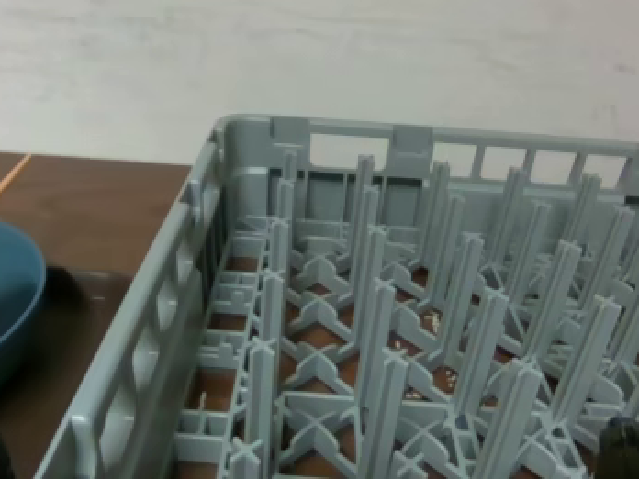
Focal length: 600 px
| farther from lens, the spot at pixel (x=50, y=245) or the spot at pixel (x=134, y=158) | spot at pixel (x=134, y=158) |
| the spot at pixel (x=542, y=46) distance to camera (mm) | 558 |
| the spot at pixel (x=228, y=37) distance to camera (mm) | 555 |
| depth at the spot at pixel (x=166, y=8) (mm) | 543 |
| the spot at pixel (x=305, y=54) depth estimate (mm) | 562 |
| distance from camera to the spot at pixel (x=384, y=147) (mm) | 489 |
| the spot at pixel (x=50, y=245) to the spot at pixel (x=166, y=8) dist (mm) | 242 |
